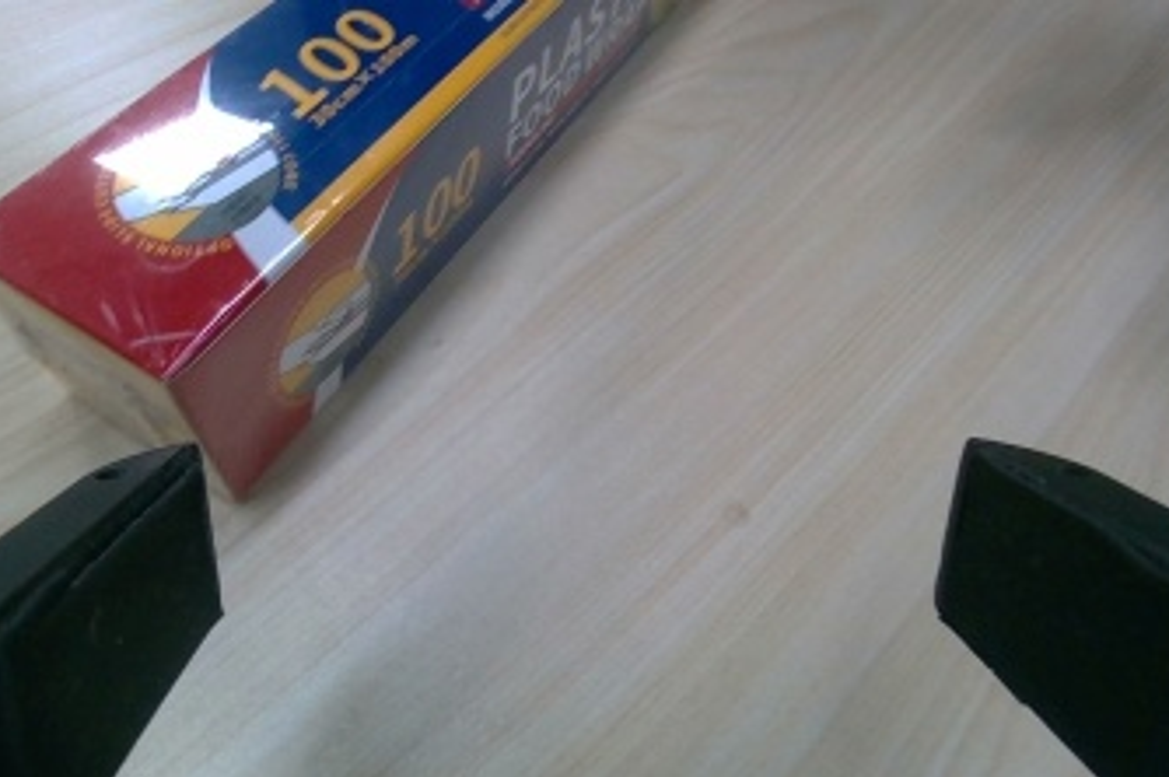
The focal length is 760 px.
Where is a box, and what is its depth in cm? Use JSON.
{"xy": [204, 260], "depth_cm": 13.6}
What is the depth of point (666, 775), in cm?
15.3
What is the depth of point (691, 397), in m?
0.20
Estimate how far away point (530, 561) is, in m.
0.17
